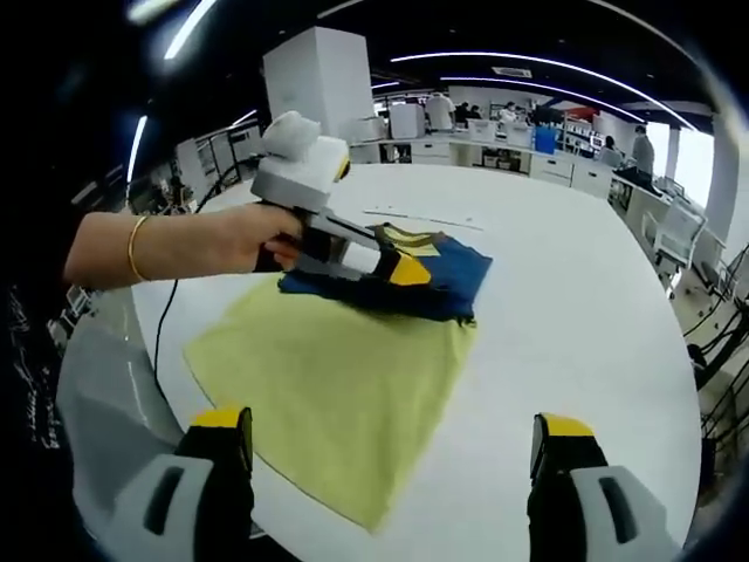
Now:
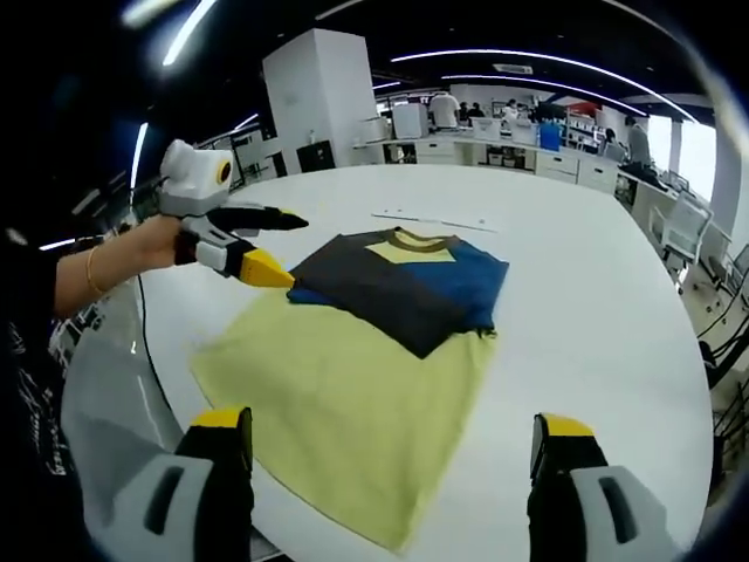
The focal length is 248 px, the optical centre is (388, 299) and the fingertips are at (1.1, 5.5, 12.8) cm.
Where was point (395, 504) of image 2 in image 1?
[373, 484]
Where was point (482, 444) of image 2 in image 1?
[459, 428]
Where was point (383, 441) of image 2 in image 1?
[362, 423]
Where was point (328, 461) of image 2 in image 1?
[309, 440]
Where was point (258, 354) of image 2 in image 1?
[248, 340]
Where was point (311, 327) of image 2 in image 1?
[300, 314]
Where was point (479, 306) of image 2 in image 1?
[461, 297]
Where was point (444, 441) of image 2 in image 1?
[421, 424]
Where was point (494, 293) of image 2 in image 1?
[476, 285]
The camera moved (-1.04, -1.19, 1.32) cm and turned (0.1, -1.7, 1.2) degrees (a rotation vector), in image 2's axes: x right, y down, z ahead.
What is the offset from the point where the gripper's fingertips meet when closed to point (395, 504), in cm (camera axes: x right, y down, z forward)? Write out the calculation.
Match in image 1: (373, 484)
Lens distortion: too large to triangulate
Depth by eye ≈ 14.4 cm
Right of the camera ≈ 0.6 cm
Down from the camera ≈ 15.9 cm
From the fingertips = (right, down, depth) - fingertips = (0.6, 15.9, 14.4) - (1.1, 5.5, 12.8) = (-0.5, 10.4, 1.6) cm
Between the fingers? no
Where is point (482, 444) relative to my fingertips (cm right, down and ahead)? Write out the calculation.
Match in image 1: (459, 428)
Lens distortion: too large to triangulate
Depth by eye ≈ 17.2 cm
Right of the camera ≈ 8.0 cm
Down from the camera ≈ 12.2 cm
From the fingertips = (right, down, depth) - fingertips = (8.0, 12.2, 17.2) - (1.1, 5.5, 12.8) = (6.9, 6.7, 4.4) cm
Between the fingers? no
